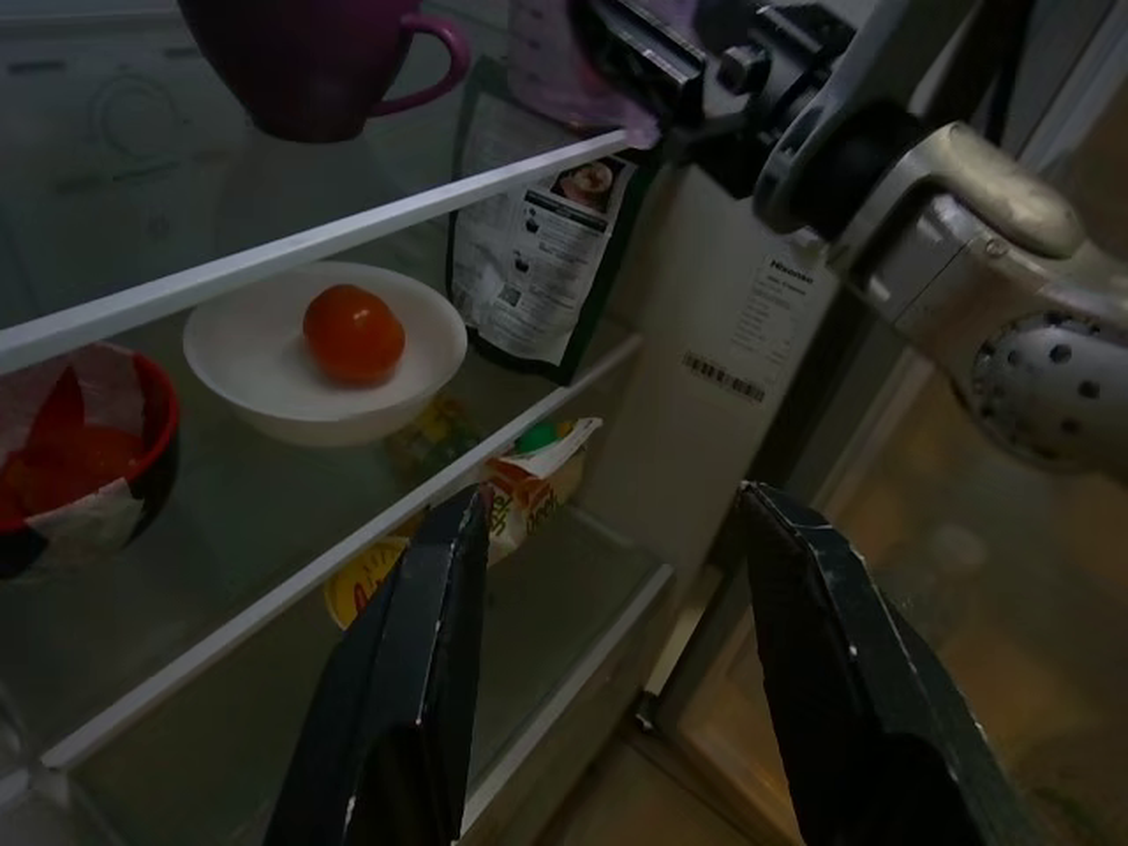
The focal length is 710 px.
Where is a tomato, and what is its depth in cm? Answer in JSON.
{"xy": [355, 335], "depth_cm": 43.2}
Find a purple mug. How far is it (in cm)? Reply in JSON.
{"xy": [311, 66], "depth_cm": 28.2}
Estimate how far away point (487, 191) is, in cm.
30.5
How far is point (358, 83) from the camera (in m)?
0.294
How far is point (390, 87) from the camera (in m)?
0.313
